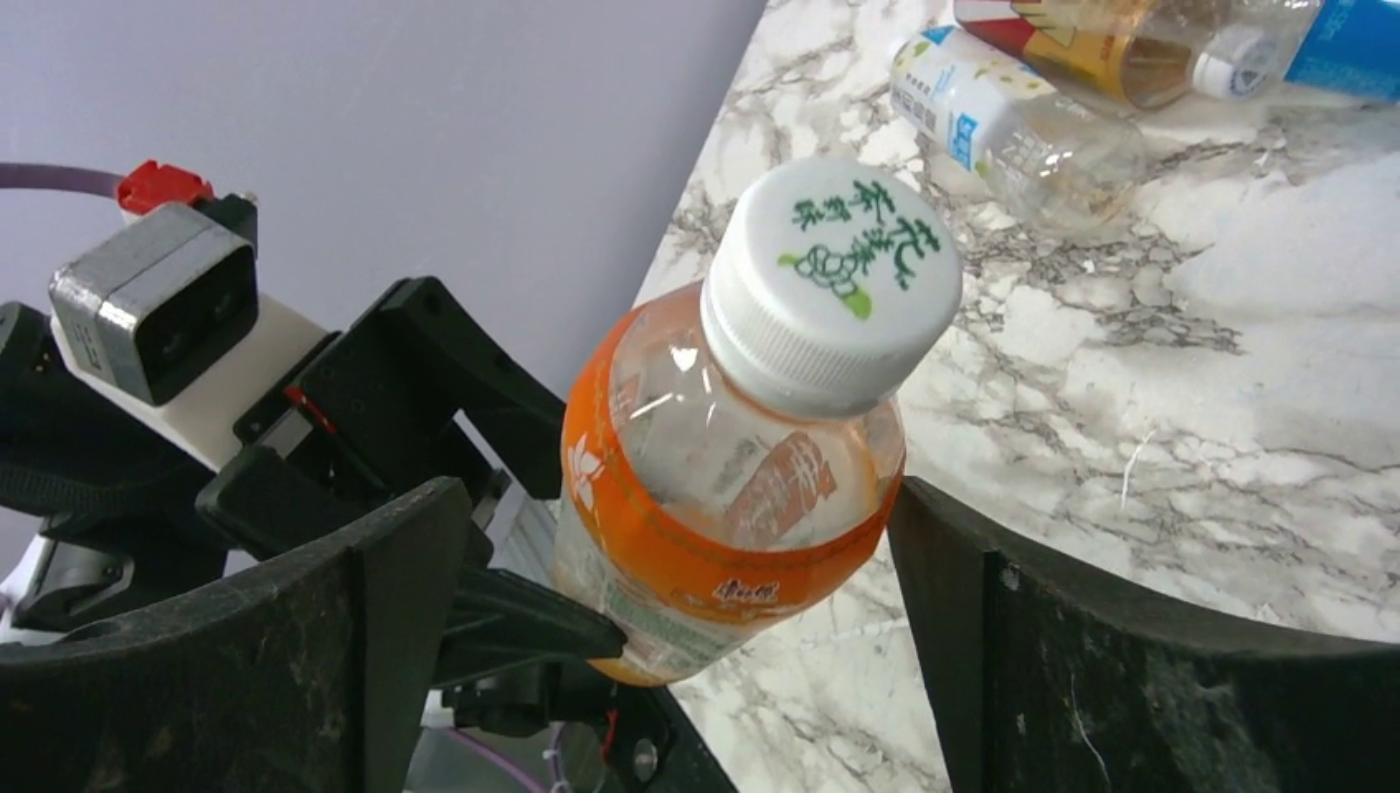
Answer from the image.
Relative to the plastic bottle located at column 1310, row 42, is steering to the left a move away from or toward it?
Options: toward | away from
away from
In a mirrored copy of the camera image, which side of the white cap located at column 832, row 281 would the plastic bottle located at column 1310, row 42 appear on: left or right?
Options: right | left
left
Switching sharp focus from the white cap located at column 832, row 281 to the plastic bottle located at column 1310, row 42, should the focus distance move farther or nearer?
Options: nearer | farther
farther
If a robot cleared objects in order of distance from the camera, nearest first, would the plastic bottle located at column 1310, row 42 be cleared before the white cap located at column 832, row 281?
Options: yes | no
no
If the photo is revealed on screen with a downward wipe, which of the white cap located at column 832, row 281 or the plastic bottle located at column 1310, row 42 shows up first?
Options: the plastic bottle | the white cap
the plastic bottle
